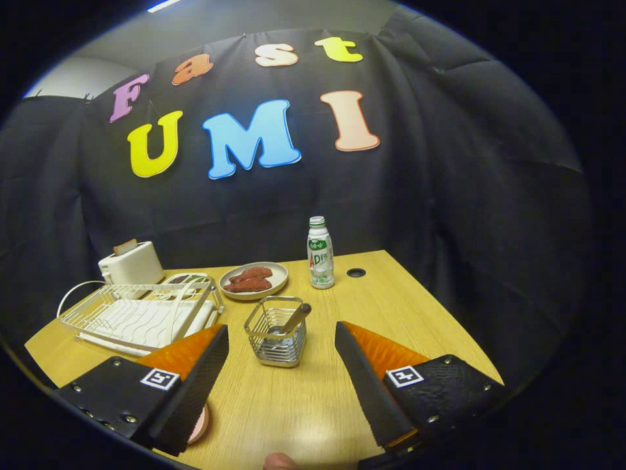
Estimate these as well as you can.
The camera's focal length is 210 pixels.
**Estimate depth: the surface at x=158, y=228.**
70.3 cm

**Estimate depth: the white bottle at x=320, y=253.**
48.7 cm

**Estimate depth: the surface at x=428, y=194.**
72.5 cm

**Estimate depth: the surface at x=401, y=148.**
67.9 cm

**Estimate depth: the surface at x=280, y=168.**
68.5 cm

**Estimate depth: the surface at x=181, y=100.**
58.9 cm

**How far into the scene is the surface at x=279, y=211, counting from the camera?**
71.8 cm

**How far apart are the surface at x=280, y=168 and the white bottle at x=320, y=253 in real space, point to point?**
38.4 cm

